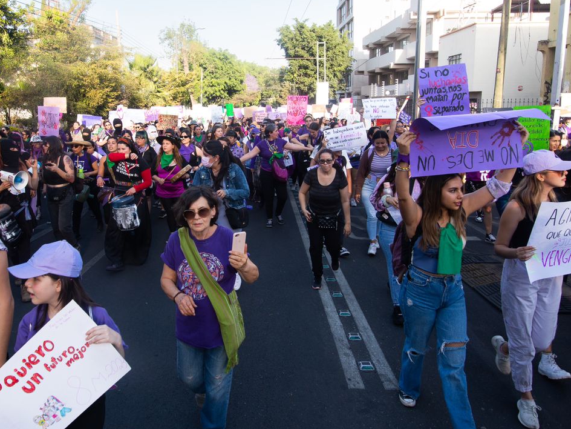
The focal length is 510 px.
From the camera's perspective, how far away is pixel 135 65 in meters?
45.4

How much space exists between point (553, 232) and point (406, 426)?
166 cm

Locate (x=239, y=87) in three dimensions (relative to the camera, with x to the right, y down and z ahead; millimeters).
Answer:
(-6909, -18684, 74716)

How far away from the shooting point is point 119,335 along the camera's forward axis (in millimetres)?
2543

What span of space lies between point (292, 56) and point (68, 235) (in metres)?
57.5

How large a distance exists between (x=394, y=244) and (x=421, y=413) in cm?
124

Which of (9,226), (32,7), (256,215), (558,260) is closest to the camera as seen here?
(558,260)

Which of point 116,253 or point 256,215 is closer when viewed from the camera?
point 116,253

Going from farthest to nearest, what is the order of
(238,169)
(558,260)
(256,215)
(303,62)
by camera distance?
(303,62) > (256,215) > (238,169) > (558,260)

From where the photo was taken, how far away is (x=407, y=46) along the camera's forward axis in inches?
1661

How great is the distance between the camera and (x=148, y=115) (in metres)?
22.8

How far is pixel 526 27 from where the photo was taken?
28.8 metres

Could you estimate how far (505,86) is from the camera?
29.5m

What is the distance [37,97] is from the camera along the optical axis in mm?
28728

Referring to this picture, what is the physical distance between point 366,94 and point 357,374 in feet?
195

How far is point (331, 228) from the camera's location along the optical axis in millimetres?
6202

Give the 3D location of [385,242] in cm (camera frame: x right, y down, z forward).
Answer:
(113, 31, 602)

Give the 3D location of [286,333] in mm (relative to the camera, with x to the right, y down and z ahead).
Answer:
(-2, 1187, 5186)

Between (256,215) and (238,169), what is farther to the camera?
(256,215)

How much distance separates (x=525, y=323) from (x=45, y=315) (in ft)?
10.7

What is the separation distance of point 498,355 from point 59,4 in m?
42.2

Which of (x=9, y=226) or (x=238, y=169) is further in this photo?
(x=238, y=169)

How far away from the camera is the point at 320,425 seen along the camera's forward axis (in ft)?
12.1
